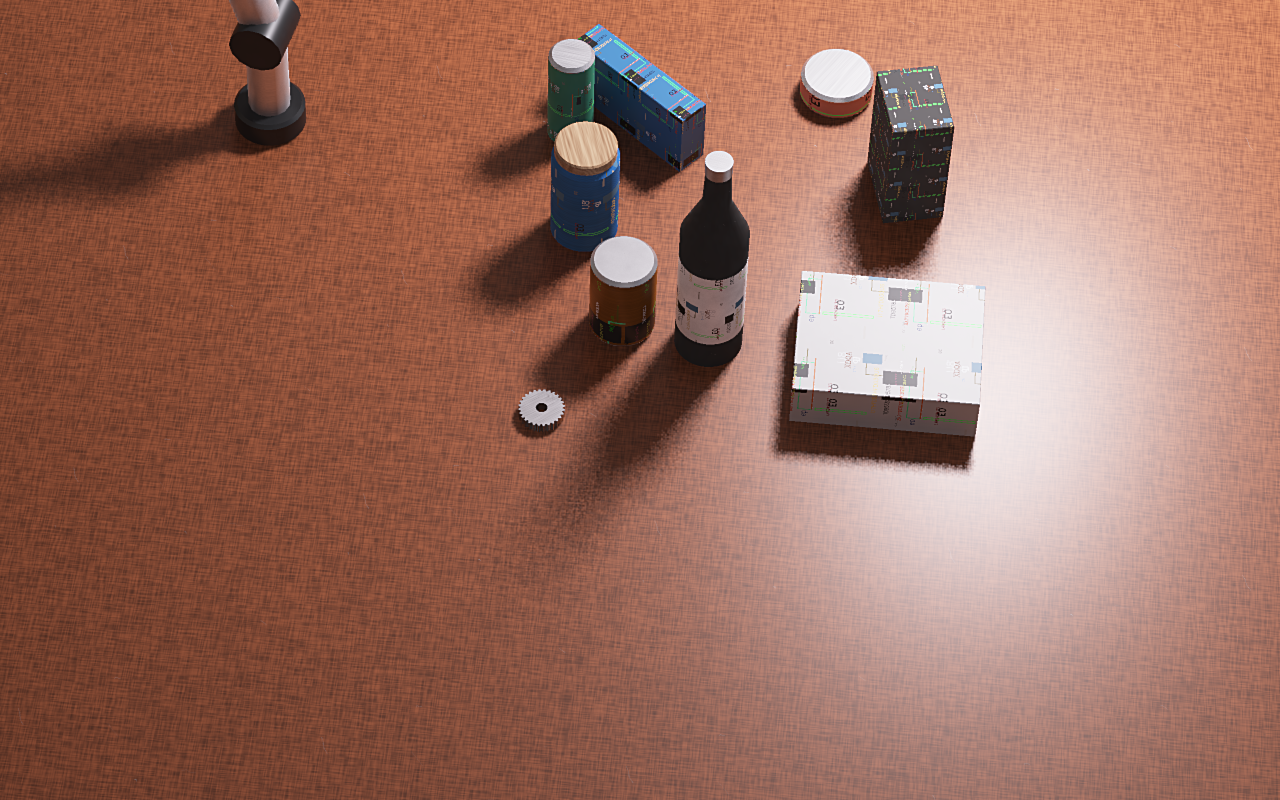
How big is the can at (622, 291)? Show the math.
Actual size ≈ 12.5 cm
Opposite edges: (621, 345), (624, 236)
Size in the image = sqrt((624 - 621)^2 + (345 - 236)^2) = 109 px
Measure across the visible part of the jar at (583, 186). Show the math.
Actual size ≈ 7.5 cm
Opposite edges: (551, 186), (618, 187)
Size in the image = sqrt((618 - 551)^2 + (187 - 186)^2) = 67 px
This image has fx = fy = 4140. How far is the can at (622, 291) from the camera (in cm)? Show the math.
Distance = focal length * actual size / size in the image = 4140 * 12.5 / 109 = 474.8 cm
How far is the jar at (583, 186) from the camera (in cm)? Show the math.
Distance = focal length * actual size / size in the image = 4140 * 7.5 / 67 = 463.4 cm
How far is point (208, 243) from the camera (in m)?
4.683
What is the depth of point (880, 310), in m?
4.573
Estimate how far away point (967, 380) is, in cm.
451.5
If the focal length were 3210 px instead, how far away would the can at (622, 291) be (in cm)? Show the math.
Distance = focal length * actual size / size in the image = 3210 * 12.5 / 109 = 368.1 cm
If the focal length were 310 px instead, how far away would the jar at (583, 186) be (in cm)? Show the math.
Distance = focal length * actual size / size in the image = 310 * 7.5 / 67 = 34.7 cm
